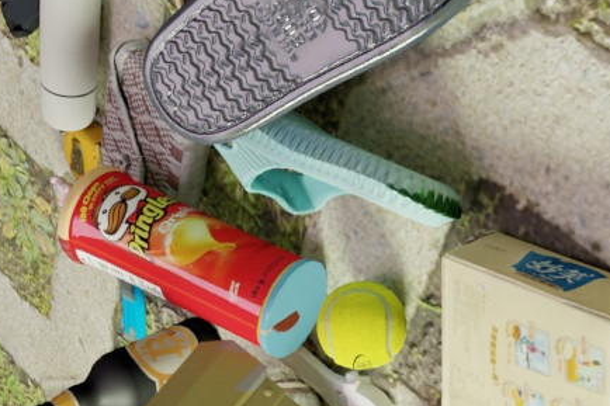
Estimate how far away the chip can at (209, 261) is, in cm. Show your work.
Opposite edges: (64, 202), (317, 319)
Real size across the line of sight ~ 22.4 cm
Apparent size = sqrt((317 - 64)**2 + (319 - 202)**2) = 279 px
Focal length ~ 1290 px
Depth = focal length * real size / apparent size = 1290 * 22.4 / 279 = 103.6 cm
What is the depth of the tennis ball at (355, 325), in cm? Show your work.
Opposite edges: (315, 325), (407, 325)
Real size across the line of sight ~ 6.7 cm
Apparent size = 407 - 315 = 92 px
Depth = focal length * real size / apparent size = 1290 * 6.7 / 92 = 93.9 cm
